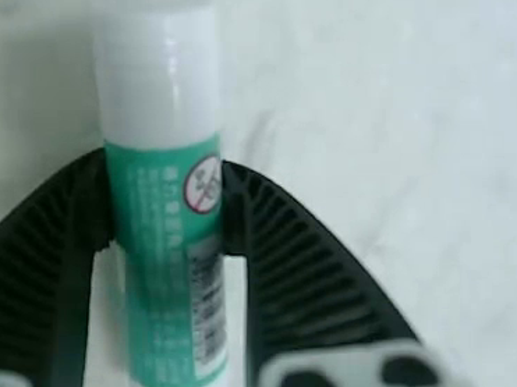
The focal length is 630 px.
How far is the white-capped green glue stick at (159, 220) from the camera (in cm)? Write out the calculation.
Actual size ≈ 2.1 cm
Edge pixels: (115, 223), (220, 218)
Apparent size = √((220 − 115)² + (223 − 218)²) = 105 px
Distance = focal length × actual size ÷ apparent size = 630 × 2.1 ÷ 105 = 12.6 cm
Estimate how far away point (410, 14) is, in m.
0.149
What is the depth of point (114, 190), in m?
0.123
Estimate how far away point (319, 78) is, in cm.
14.5
